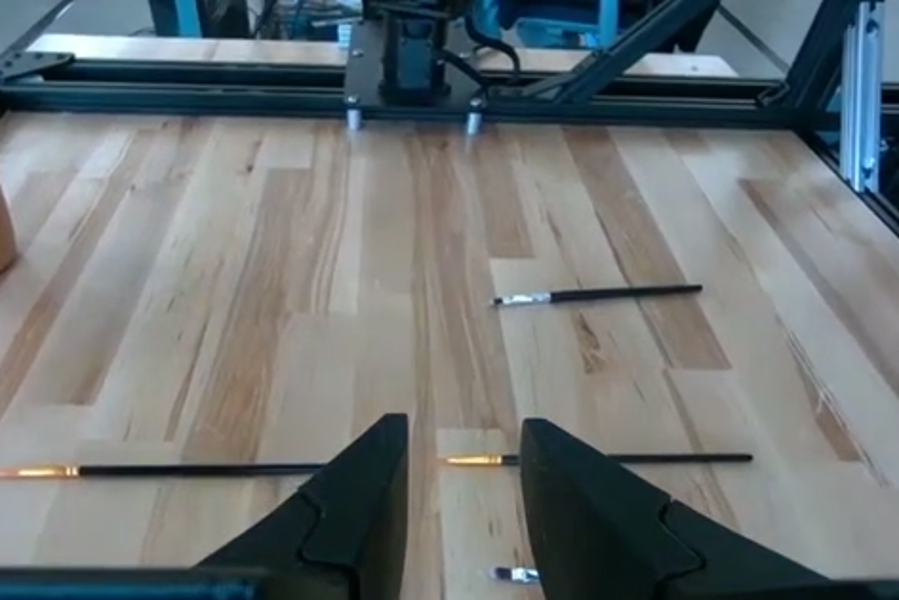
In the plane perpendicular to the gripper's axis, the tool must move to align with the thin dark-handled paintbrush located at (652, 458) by 111mm right and 104mm down.
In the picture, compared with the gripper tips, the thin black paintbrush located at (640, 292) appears higher.
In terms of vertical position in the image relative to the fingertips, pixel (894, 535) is further down.
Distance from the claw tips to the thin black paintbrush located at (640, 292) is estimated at 329mm.
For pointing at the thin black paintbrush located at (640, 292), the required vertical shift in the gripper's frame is down.
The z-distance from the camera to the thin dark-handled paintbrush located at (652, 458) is 312mm.
